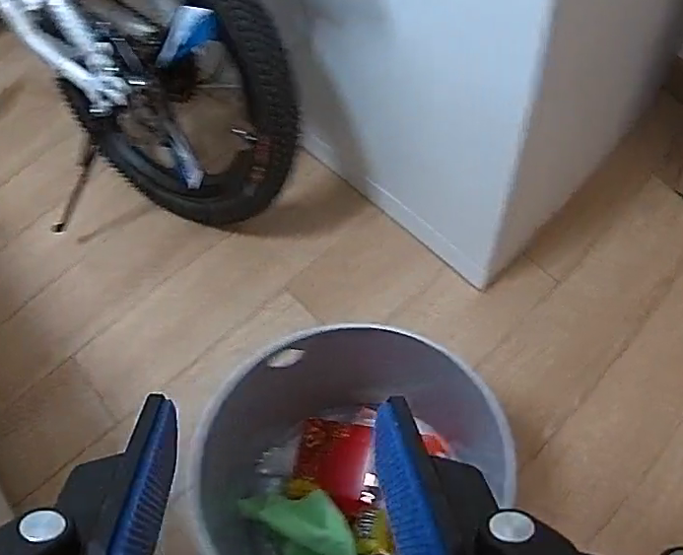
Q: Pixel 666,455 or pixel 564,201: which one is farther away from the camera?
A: Pixel 564,201
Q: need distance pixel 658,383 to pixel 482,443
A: 37.9 cm
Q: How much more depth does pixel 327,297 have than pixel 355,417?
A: 13.2 cm
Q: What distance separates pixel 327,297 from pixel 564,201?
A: 35.5 cm
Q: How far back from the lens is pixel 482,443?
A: 45.1 cm
